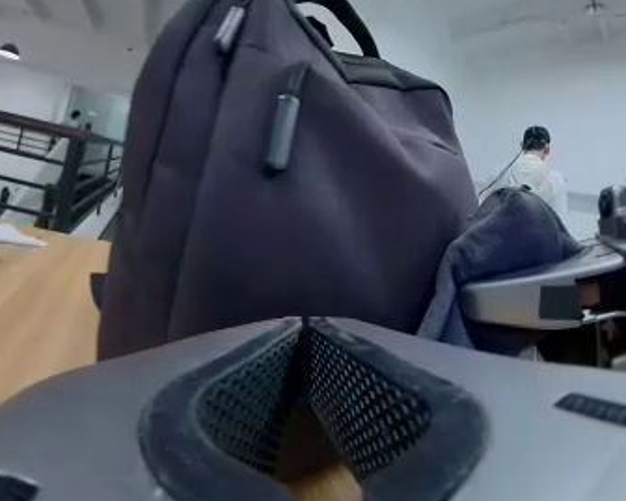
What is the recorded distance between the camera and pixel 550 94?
2.12 meters

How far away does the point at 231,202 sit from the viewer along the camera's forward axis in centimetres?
10.6

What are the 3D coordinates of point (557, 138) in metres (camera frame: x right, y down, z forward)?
(2.486, -0.971, 2.162)

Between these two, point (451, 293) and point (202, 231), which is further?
point (451, 293)

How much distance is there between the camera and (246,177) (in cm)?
10.7

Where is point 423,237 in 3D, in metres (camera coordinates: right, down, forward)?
(0.063, -0.006, 0.156)

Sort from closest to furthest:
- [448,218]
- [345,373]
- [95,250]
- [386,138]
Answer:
[345,373]
[386,138]
[448,218]
[95,250]

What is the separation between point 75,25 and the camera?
331.5 cm

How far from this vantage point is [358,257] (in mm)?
135

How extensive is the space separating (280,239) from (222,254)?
2.4 centimetres

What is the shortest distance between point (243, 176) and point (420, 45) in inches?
133.22

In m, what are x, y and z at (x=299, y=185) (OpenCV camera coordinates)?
(-0.006, -0.027, 0.117)

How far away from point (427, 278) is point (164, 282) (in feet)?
0.45

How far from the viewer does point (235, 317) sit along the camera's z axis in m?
0.11

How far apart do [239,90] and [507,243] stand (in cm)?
16.9

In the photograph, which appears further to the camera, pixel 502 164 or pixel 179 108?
pixel 502 164

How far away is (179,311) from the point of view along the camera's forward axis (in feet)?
0.36

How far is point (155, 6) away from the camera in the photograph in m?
3.10

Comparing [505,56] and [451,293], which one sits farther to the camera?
[505,56]

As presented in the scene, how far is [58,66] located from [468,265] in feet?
23.05

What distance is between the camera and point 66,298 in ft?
1.11

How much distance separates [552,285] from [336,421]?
130 mm

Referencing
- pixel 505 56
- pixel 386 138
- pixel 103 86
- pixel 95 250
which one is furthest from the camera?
pixel 103 86
